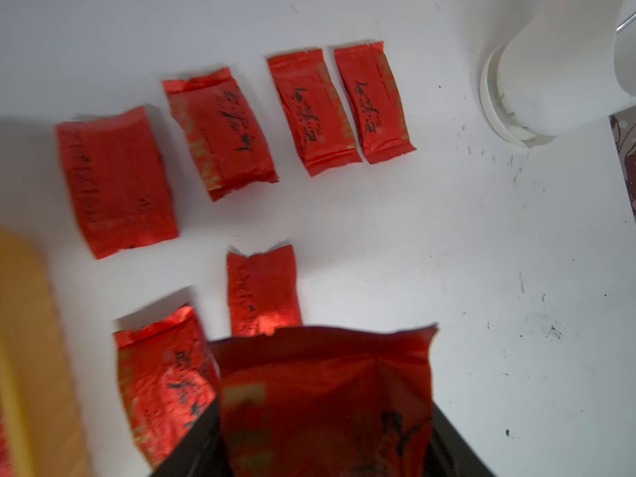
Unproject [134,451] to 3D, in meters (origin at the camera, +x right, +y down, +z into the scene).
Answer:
(-0.126, 0.137, 0.189)

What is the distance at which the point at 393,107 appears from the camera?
25.5cm

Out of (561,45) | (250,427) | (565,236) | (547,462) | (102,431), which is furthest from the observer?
(565,236)

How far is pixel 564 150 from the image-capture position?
1.080ft

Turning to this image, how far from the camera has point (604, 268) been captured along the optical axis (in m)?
0.33

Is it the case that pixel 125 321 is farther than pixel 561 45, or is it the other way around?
pixel 561 45

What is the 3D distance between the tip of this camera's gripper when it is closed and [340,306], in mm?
140

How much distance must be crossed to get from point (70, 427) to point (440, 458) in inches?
8.78

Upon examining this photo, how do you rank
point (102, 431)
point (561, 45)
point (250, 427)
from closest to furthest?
1. point (250, 427)
2. point (102, 431)
3. point (561, 45)

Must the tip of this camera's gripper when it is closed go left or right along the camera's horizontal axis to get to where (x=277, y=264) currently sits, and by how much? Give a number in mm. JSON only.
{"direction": "left", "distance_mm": 34}

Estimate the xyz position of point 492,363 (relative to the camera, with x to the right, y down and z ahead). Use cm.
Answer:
(17.8, 11.9, 27.1)

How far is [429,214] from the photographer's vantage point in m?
0.27

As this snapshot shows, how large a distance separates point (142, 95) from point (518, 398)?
0.44m

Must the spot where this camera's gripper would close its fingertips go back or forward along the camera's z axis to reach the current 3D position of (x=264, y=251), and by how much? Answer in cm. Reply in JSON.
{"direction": "forward", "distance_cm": 12.7}

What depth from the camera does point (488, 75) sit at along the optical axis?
0.940 ft

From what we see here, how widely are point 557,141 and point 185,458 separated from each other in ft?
1.49

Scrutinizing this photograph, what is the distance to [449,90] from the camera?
292 mm

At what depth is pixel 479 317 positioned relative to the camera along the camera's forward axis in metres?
0.27

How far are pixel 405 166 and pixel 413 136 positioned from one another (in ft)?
0.11

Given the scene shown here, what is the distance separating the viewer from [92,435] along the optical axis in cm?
18.4

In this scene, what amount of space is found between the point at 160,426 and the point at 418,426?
180 mm

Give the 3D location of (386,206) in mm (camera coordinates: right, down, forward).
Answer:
(67, -29, 257)

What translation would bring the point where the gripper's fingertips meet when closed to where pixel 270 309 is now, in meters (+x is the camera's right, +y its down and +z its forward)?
(-0.037, 0.000, 0.104)

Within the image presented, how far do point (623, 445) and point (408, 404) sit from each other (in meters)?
0.45

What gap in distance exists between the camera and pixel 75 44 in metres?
0.20

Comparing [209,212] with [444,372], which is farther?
[444,372]

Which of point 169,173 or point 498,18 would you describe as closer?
point 169,173
